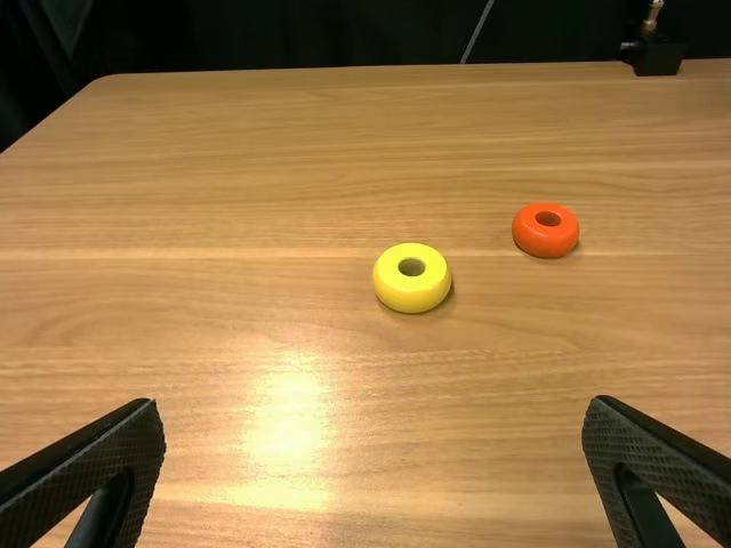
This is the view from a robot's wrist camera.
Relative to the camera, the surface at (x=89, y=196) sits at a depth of 381 millimeters.
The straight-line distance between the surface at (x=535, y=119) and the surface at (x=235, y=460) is 408 millimeters.
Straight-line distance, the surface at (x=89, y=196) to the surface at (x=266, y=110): 201 millimeters.
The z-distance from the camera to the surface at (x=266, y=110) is 486 millimeters.
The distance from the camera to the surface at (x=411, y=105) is 480 millimeters.
